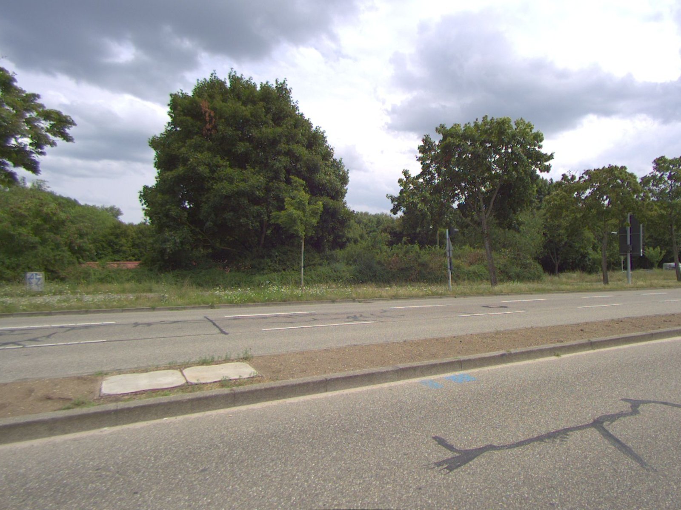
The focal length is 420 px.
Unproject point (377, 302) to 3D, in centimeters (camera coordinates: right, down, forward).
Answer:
(143, 177, 1602)

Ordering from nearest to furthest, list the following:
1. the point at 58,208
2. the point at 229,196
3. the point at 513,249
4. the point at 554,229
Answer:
the point at 229,196
the point at 58,208
the point at 513,249
the point at 554,229

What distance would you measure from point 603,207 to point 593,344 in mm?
26864

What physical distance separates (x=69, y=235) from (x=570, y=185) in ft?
107

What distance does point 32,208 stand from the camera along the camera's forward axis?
22.3 metres

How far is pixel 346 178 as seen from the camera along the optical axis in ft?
91.9

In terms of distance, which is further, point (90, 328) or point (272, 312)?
point (272, 312)

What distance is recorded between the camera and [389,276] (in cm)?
2836

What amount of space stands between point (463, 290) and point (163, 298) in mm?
14402

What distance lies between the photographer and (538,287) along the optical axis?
25024 millimetres

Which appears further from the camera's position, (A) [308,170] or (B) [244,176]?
(A) [308,170]

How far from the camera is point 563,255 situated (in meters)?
65.1

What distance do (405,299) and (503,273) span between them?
62.1 feet

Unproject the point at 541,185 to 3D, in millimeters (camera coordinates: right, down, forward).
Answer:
(32053, -10576, 65440)

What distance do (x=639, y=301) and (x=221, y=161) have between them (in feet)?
65.8

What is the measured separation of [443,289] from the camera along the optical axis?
2158 cm

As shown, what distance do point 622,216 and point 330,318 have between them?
31744 mm

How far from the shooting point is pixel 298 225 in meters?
18.8

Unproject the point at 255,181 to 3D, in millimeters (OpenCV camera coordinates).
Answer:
(-4391, -3680, 22032)

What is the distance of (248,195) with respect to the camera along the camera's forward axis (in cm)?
2641

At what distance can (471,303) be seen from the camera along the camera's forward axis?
49.8 ft

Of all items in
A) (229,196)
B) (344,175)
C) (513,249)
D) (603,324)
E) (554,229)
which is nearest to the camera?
(603,324)
